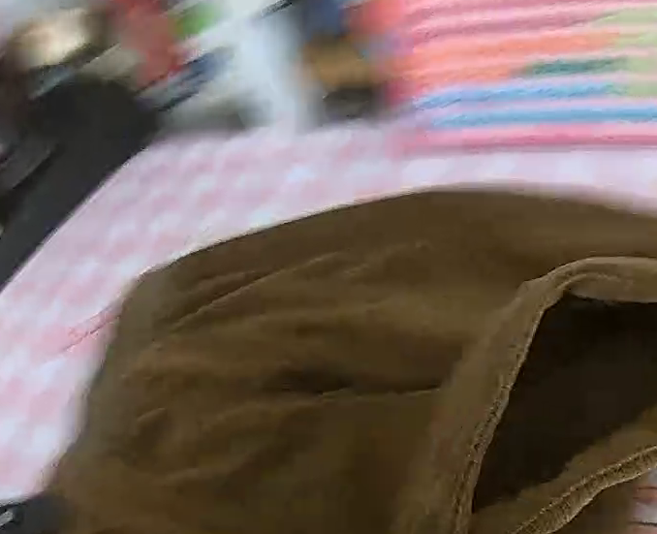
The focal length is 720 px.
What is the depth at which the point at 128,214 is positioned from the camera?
585 millimetres

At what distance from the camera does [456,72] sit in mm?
471

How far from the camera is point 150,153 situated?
67.2 cm

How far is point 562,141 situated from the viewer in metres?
0.446

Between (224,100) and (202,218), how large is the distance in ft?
0.753

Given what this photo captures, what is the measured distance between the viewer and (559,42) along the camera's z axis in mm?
431

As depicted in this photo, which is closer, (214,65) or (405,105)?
(405,105)

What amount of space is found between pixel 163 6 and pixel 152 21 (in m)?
0.019

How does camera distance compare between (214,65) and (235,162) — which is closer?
(235,162)

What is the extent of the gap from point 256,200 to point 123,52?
0.364 m

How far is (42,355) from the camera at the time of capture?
471 millimetres

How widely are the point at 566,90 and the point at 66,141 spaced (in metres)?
0.478

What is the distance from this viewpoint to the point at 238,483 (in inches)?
10.78

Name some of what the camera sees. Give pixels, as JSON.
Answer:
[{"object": "pants", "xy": [293, 386]}, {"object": "pant leg", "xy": [601, 386]}]

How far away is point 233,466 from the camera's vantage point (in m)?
0.278

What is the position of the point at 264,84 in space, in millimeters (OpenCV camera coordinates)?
(-57, -157, 609)

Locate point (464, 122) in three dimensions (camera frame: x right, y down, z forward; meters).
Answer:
(0.089, -0.099, 0.476)

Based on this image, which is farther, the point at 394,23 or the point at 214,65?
the point at 214,65
